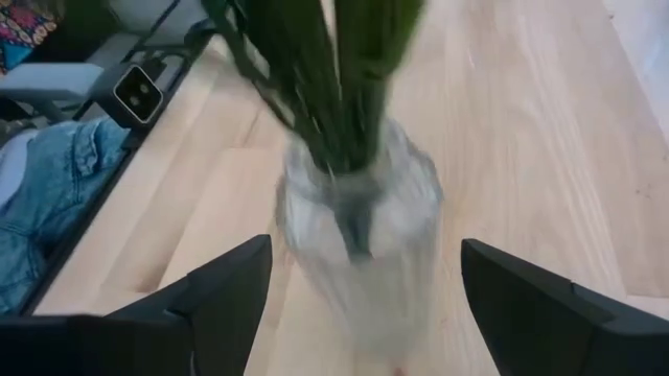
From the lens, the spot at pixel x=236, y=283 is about 0.08 meters away.
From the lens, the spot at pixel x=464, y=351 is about 0.18 meters away.
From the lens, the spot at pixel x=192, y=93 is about 0.36 meters away.
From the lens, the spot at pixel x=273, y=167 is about 0.28 meters away.
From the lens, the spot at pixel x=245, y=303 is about 0.08 meters away.
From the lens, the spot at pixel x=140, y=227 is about 0.27 meters away.
